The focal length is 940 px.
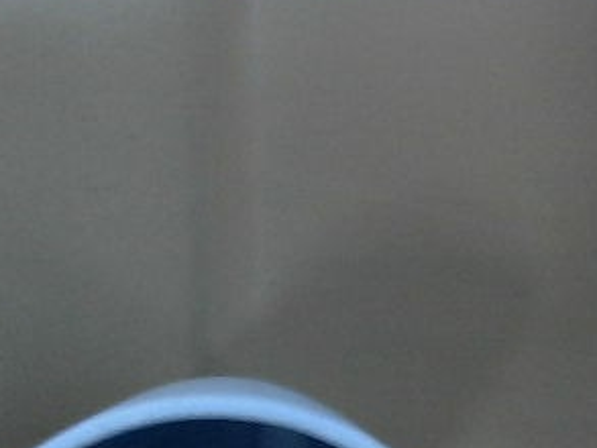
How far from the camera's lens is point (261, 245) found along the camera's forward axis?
0.736 feet

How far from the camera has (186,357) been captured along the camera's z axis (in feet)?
0.732

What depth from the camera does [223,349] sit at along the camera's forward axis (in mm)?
223

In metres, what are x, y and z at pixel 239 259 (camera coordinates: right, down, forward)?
(-0.014, 0.009, 0.224)

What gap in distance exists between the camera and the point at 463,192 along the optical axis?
226 mm

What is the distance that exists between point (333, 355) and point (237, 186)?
0.046m

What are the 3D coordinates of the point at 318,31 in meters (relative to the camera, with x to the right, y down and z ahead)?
(0.005, -0.045, 0.226)

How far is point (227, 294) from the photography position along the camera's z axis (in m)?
0.224

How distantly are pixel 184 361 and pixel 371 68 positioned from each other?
83 mm

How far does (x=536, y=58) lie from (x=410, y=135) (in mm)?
35

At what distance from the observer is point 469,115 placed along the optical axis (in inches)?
8.92

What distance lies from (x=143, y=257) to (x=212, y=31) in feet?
0.182

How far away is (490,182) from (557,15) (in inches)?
1.67

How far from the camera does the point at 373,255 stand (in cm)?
22.5

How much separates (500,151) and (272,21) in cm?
6.2

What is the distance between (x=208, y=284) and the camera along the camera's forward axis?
0.224m

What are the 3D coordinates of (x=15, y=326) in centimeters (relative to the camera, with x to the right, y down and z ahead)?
(-6.7, 2.4, 22.2)

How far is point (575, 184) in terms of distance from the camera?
227 mm
